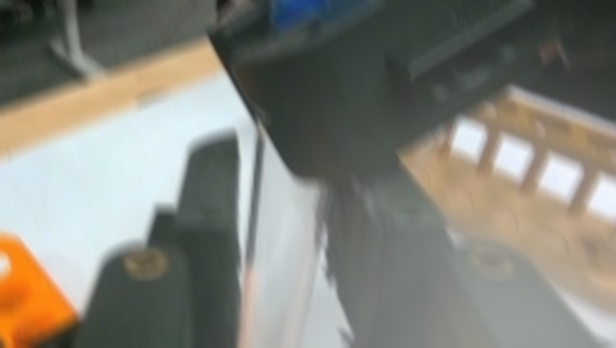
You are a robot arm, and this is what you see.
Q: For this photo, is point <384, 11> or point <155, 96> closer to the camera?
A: point <384, 11>
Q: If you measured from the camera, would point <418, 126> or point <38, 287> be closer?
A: point <418, 126>
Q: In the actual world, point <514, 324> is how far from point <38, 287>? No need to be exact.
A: 0.21 m
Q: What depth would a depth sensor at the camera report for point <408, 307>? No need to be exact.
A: 0.08 m
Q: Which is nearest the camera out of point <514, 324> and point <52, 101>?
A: point <514, 324>
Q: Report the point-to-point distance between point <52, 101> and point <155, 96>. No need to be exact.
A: 0.09 m
